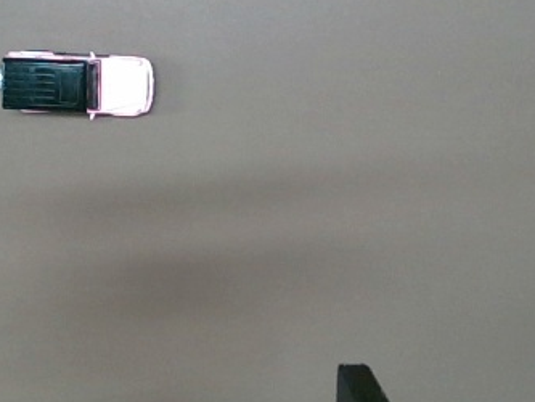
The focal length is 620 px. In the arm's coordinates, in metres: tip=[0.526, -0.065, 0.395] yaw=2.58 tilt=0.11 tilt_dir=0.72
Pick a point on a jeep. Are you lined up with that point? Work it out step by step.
Jeep: pixel (79, 82)
Where the gripper would land: (196, 127)
Offset right in the picture: about -0.093 m
Offset up in the picture: about 0.045 m
Picture right, in the arm's axes = (cos(yaw), sin(yaw)) = (cos(2.58), sin(2.58)) = (-0.846, 0.533)
Picture up, in the arm's axes = (-sin(yaw), cos(yaw)) = (-0.533, -0.846)
Move = offset right * picture right + offset up * picture up = -0.093 * (-0.846, 0.533) + 0.045 * (-0.533, -0.846) = (0.055, -0.088) m
New position = tip + move = (0.526, -0.065) + (0.055, -0.088) = (0.581, -0.153) m
Distance to move = sqrt(0.055^2 + (-0.088)^2) = 0.104 m
Lined up (within 0.02 m)? 0.104 >= 0.02, so no
